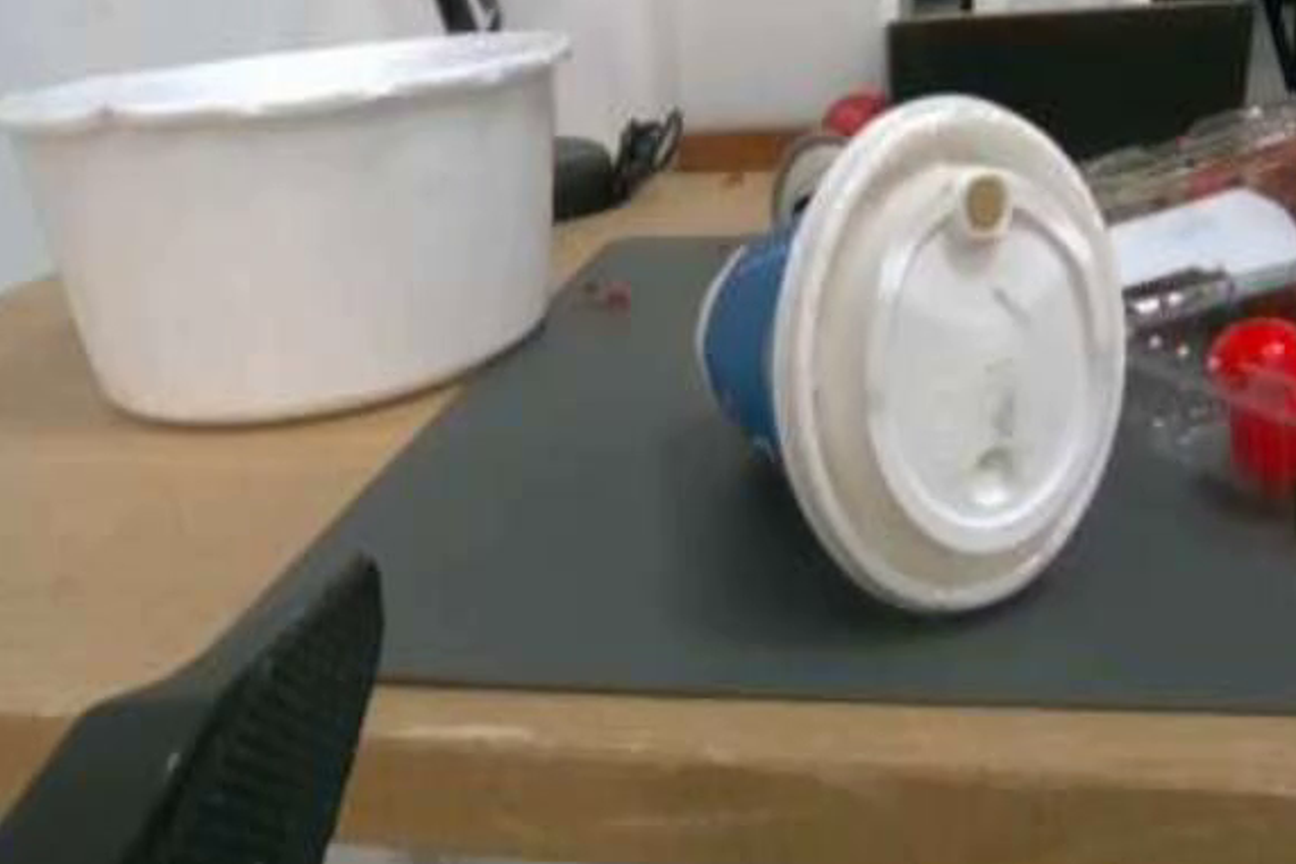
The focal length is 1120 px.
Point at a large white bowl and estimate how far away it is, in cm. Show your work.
Pixel: (289, 232)
Edge pixels: (59, 265), (550, 200)
Span in the image = √((550 − 59)² + (265 − 200)²) = 495 px
Actual span ≈ 17.9 cm
Depth = focal length × actual span ÷ span in the image = 1120 × 17.9 ÷ 495 = 40.5 cm
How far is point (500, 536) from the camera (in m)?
0.317
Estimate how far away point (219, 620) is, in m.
0.289
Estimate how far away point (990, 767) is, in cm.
21.7
